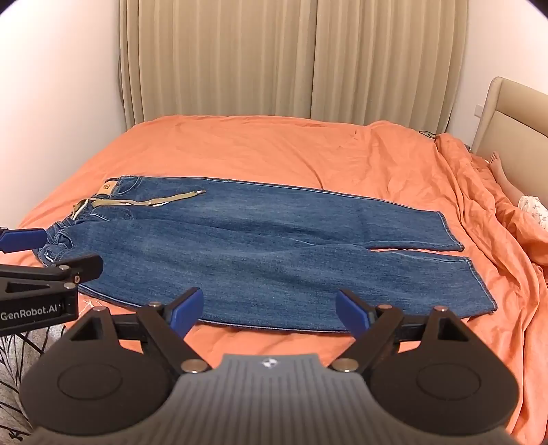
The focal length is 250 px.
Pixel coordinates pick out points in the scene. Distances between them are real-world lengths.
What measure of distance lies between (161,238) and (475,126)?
1762 millimetres

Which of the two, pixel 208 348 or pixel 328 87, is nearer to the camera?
pixel 208 348

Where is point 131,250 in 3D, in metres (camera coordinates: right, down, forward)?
(-0.263, 0.029, 0.401)

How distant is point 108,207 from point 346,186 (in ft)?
1.982

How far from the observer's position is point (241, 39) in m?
1.154

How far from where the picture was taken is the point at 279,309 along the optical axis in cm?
36.6

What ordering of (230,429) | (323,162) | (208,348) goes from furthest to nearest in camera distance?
(323,162), (208,348), (230,429)

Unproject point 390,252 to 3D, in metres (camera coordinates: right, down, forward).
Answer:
(0.208, 0.035, 0.446)

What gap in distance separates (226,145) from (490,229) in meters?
0.821

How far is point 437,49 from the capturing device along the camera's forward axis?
107.9 cm

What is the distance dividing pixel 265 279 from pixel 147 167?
517 mm

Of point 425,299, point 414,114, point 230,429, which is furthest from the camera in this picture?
point 414,114

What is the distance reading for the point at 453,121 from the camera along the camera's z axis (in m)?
1.349

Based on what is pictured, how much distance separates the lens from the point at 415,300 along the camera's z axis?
0.380 meters

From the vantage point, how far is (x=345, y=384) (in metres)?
0.050

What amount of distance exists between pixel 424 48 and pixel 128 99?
197.6 centimetres

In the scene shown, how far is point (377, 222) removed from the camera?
551 mm

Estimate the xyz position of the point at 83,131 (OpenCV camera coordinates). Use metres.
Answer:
(-1.103, -0.579, 1.040)

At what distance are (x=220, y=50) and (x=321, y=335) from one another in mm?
1548

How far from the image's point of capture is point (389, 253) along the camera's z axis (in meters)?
0.445

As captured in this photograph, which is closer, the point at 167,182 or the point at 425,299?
the point at 425,299

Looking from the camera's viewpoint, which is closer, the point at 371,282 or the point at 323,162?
the point at 371,282

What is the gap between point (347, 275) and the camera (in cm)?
41.5
